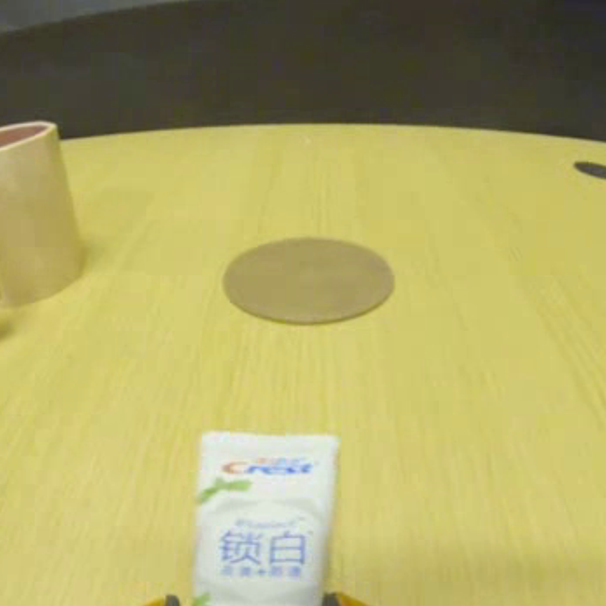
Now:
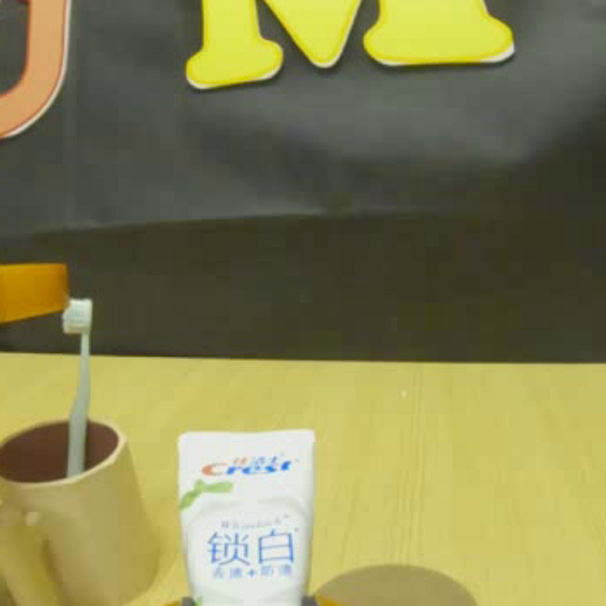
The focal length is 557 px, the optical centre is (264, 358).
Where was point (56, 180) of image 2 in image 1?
out of view
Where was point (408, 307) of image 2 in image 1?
[306, 79]
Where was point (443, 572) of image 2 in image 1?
[348, 246]
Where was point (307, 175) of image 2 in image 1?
out of view
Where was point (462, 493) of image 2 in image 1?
[361, 203]
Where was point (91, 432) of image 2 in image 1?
[25, 133]
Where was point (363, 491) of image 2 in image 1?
[270, 203]
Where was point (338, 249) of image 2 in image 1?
[240, 31]
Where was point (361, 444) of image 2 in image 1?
[266, 178]
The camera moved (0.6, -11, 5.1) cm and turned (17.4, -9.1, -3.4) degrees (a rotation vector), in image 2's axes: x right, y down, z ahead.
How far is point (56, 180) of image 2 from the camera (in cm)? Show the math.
In image 1: out of view, so can't triangulate
Estimated depth ≈ 63.2 cm
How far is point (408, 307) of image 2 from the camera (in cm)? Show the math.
In image 1: (306, 79)
Lens distortion: too large to triangulate
Estimated depth ≈ 57.0 cm
